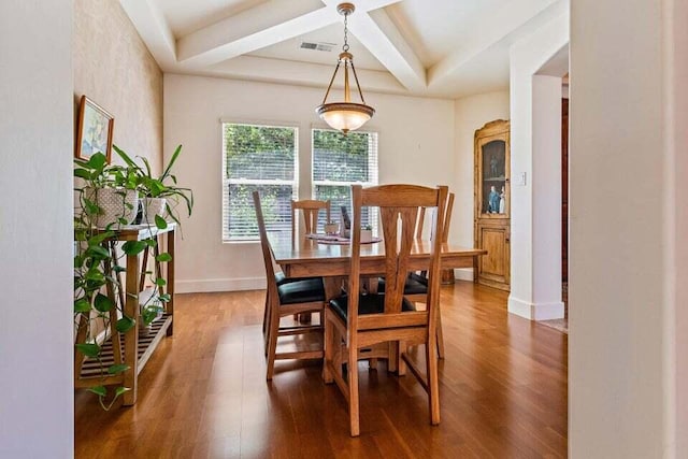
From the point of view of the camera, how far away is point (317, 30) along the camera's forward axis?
3852 millimetres

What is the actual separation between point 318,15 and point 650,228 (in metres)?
3.34

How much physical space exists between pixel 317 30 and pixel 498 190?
2.87 meters

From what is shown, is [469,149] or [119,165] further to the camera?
[469,149]

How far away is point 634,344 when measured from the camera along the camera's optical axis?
63cm

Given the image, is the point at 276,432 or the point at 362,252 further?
the point at 362,252

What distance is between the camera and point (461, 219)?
17.3ft

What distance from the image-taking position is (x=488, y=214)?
4828 mm

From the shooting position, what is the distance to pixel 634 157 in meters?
0.63

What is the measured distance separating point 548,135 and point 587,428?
3.20 m

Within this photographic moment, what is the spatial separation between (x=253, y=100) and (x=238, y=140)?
532 millimetres

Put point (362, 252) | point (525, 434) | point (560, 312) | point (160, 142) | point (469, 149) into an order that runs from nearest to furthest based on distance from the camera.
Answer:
1. point (525, 434)
2. point (362, 252)
3. point (560, 312)
4. point (160, 142)
5. point (469, 149)

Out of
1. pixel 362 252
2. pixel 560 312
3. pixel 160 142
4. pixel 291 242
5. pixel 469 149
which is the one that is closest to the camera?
pixel 362 252

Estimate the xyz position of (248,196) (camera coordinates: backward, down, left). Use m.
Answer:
(-4.63, -0.42, 1.19)

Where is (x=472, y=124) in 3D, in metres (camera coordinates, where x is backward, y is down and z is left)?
(-5.11, -1.45, -1.77)

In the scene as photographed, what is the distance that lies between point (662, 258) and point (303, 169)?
4.36 metres

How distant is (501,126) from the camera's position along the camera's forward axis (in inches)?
181

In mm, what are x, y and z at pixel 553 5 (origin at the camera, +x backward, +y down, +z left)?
(-2877, -1732, -1620)

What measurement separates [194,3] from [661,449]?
4057mm

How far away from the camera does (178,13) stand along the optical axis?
3447 mm

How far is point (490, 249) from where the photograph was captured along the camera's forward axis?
4.76 metres

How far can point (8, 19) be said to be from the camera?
68 centimetres

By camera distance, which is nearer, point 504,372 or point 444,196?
point 444,196
